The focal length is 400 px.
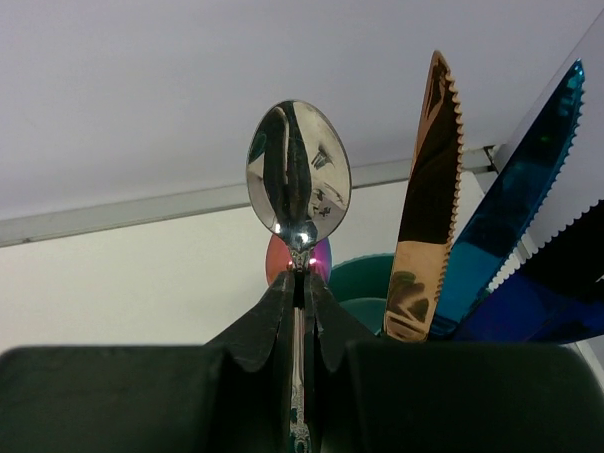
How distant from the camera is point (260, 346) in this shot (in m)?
0.08

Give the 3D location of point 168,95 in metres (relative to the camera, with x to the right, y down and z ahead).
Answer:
(-0.090, -0.089, 0.264)

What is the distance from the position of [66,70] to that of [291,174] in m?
0.19

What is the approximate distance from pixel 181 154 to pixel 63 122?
3.33 inches

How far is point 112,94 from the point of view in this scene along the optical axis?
254mm

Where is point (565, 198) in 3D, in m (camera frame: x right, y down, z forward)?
(0.229, -0.024, 0.340)

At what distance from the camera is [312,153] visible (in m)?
0.12

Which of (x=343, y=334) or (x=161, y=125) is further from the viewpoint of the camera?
(x=161, y=125)

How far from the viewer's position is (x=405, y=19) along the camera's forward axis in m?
0.25

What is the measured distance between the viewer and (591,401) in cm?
3.1

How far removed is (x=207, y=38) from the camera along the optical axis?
0.770ft

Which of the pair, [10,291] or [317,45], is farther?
[10,291]

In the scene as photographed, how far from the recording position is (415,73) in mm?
297

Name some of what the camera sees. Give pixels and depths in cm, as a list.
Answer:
- black knife (592,248): 12.3 cm
- copper knife (427,209): 12.6 cm
- dark blue knife (542,299): 13.7 cm
- teal caddy (372,271): 23.3 cm
- silver spoon (299,168): 12.1 cm
- teal knife (512,209): 13.1 cm

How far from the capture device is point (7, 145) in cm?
26.8

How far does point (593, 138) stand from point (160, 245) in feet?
1.16

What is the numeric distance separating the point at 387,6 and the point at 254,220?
0.611 ft

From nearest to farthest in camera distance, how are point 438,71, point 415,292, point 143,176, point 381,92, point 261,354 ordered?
point 261,354
point 438,71
point 415,292
point 381,92
point 143,176
